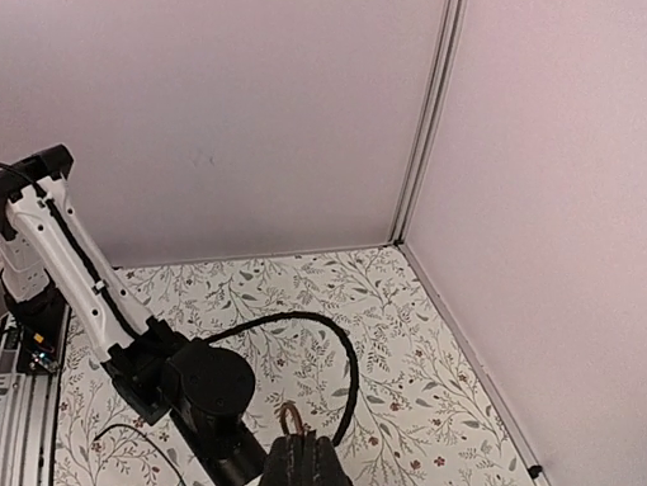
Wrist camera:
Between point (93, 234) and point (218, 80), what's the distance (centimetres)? 41.9
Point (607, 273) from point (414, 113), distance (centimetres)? 51.6
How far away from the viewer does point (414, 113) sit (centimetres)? 85.9
